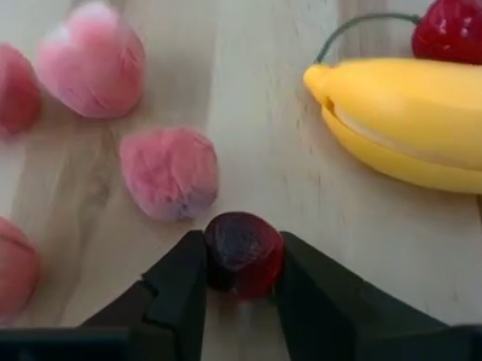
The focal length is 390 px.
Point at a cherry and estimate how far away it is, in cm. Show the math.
Location: (243, 242)
Edge pixels: (244, 213), (244, 298)
Apparent span = 298 - 213 = 85 px
True span ≈ 2.1 cm
Depth = focal length × true span / apparent span = 390 × 2.1 / 85 = 9.6 cm
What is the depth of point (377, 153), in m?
0.109
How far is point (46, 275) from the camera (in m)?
0.111
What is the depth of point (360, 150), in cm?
11.3
